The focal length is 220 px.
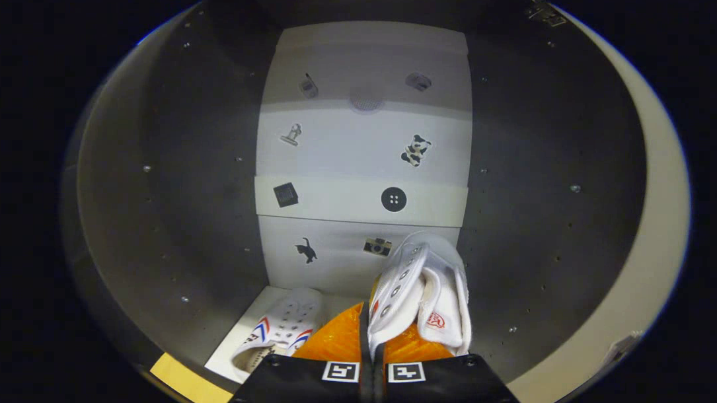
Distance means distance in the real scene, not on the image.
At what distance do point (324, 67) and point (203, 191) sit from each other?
27.4 centimetres

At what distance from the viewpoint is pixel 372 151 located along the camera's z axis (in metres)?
0.302

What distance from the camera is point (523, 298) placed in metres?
0.135

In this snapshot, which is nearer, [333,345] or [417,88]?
[333,345]

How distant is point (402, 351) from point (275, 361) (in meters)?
0.059

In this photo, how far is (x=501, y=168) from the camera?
203mm

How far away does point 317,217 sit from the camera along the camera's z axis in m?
0.327

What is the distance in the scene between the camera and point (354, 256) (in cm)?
33.5

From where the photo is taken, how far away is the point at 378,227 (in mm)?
321

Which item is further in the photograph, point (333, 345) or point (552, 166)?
point (552, 166)

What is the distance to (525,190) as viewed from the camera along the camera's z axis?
0.516ft

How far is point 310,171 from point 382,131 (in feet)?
0.407

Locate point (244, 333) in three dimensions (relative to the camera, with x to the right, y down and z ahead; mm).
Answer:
(-179, 220, 231)

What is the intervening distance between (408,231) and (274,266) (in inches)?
9.78

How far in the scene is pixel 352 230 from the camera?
0.327 meters

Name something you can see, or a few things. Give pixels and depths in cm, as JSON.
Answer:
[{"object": "back panel", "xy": [361, 149], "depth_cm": 30.3}, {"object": "shoe cabinet", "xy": [199, 189], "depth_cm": 21.0}]

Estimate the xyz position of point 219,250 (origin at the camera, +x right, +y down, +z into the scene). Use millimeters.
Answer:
(-191, 71, 245)

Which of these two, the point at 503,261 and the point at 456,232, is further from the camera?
the point at 456,232
